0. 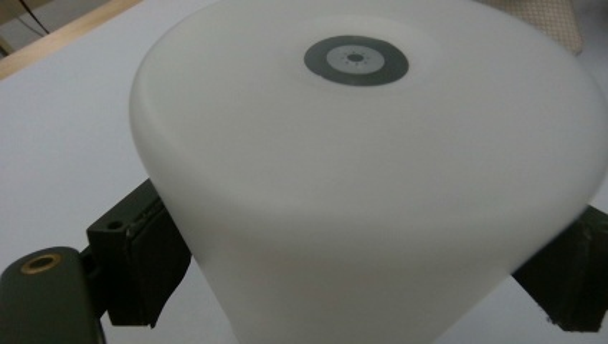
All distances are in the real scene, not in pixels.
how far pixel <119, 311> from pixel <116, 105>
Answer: 23.4 centimeters.
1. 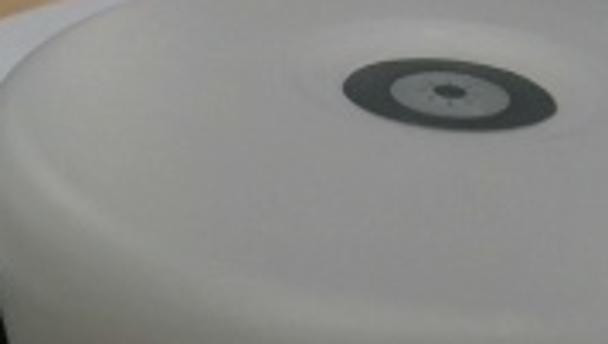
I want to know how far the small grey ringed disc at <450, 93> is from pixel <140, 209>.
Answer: 3.2 centimeters.
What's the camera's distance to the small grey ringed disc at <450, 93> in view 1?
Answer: 7.0 centimeters.
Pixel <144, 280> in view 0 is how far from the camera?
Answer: 6.9 centimeters.
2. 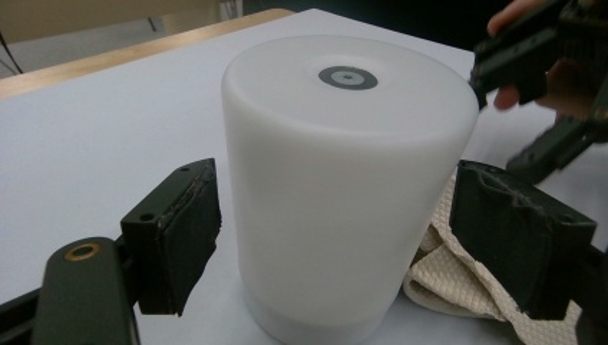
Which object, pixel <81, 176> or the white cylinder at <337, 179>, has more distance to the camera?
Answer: Pixel <81, 176>.
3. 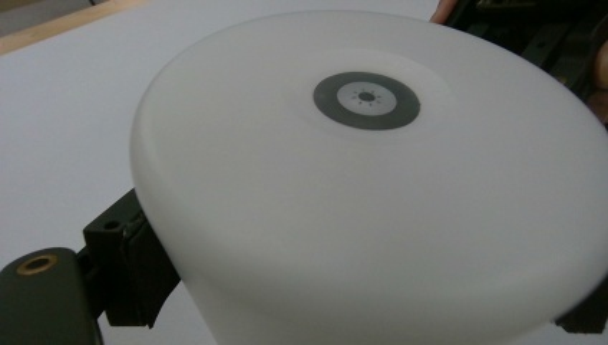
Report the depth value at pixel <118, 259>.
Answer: 7.1 centimeters.
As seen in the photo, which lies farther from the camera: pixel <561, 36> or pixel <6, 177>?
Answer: Pixel <6, 177>.
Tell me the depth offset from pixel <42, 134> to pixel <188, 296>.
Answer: -7.2 centimeters.
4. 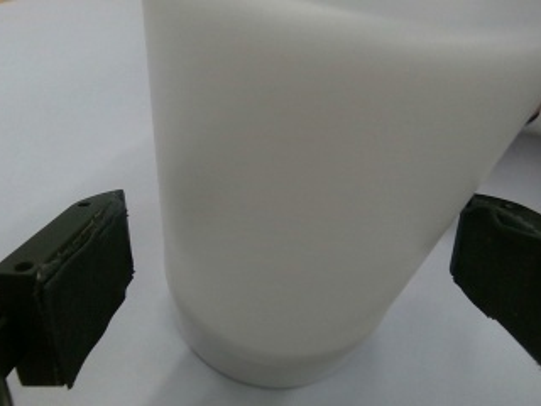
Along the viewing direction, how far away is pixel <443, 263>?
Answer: 18.4 centimeters.
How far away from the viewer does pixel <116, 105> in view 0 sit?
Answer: 25.6 centimeters.
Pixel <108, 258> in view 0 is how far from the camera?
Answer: 6.5 centimeters.
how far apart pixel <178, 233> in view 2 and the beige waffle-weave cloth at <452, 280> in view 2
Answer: 15.5 centimeters.
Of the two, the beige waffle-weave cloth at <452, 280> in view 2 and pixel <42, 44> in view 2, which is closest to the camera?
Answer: The beige waffle-weave cloth at <452, 280> in view 2.
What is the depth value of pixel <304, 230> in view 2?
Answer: 10.4 centimeters.
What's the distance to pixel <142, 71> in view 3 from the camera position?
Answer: 28.2 centimeters.
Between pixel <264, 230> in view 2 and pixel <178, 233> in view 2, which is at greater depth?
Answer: Pixel <264, 230> in view 2.
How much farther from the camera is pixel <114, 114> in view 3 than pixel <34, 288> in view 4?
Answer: 17.9 centimeters.
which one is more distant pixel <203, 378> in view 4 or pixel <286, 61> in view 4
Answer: Pixel <203, 378> in view 4.
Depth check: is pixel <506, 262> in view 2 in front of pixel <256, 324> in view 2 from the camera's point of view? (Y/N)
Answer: Y.
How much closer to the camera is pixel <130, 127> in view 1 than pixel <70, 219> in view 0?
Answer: 13.4 centimeters.
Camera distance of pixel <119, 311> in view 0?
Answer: 7.1 centimeters.
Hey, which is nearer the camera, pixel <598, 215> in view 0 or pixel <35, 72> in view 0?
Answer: Pixel <598, 215> in view 0.
